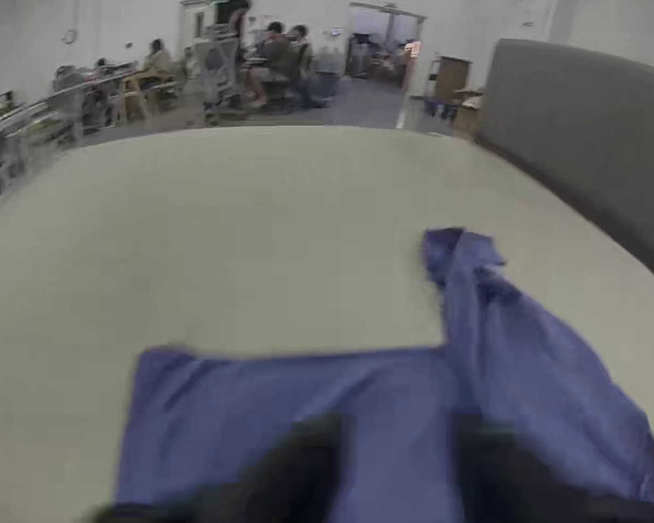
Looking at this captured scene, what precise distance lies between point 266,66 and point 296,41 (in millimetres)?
537

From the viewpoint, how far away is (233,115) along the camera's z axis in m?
3.501

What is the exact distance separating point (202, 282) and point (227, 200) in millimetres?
249

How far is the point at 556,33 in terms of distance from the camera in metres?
4.350

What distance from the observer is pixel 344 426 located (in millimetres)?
253

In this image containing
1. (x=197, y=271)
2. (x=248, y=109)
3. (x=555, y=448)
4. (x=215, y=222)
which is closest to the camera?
(x=555, y=448)

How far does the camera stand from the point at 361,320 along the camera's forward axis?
36.1 cm

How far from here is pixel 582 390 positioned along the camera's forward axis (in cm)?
25.0

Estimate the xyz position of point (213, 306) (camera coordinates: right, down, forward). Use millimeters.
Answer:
(-143, 54, 372)

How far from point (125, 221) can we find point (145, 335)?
12.70 inches

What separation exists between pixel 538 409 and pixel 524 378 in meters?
0.041

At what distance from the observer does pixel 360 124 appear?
3711mm

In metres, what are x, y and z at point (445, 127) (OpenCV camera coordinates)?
(1.744, -2.122, 4.251)

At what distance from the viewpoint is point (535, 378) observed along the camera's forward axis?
0.276 meters

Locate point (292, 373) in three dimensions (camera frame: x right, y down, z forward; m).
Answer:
(-0.037, 0.110, 0.295)

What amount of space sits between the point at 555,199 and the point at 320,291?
0.832 m

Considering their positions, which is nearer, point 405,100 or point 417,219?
point 417,219

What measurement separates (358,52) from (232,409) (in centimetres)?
739.3

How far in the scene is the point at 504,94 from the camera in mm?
981

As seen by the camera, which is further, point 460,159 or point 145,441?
point 460,159

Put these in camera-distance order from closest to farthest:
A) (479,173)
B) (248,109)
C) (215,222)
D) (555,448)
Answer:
(555,448), (215,222), (479,173), (248,109)

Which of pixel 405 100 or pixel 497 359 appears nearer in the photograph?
pixel 497 359

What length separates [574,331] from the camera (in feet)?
1.044
